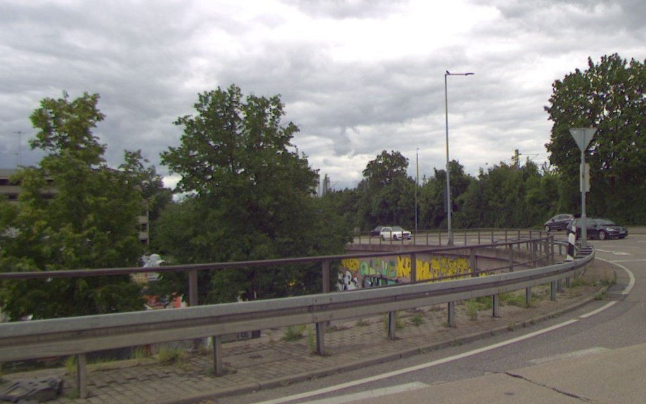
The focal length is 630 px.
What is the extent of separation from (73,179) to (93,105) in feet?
10.6

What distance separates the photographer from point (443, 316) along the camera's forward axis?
32.2 feet

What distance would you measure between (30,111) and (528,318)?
2370 centimetres

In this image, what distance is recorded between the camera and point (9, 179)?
2677cm

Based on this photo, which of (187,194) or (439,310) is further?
(187,194)

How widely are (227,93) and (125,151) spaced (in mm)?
5601

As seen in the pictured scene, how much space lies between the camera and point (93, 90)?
28.5m

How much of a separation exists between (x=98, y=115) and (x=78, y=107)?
83 centimetres

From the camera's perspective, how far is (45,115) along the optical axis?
90.6 feet

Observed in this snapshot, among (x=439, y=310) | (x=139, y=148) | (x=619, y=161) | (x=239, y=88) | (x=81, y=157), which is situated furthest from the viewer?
(x=619, y=161)

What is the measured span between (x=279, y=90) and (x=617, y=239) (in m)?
19.1

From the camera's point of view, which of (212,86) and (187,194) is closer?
(212,86)

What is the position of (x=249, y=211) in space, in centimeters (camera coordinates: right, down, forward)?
(-311, 39, 2737)

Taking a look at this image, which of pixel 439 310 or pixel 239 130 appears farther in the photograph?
pixel 239 130

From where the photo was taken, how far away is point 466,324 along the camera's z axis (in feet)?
29.6

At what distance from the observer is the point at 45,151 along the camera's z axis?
89.0ft

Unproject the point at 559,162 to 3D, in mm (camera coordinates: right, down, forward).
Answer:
(24841, -4003, 63708)

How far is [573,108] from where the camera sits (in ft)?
190

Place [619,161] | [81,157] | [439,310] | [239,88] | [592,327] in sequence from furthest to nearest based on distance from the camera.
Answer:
[619,161] → [239,88] → [81,157] → [439,310] → [592,327]

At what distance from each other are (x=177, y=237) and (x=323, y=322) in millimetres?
20489

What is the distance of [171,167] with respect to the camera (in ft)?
105

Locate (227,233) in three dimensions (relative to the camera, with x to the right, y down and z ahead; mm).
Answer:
(-4310, 1403, 29180)

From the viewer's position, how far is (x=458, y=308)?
10.4 metres
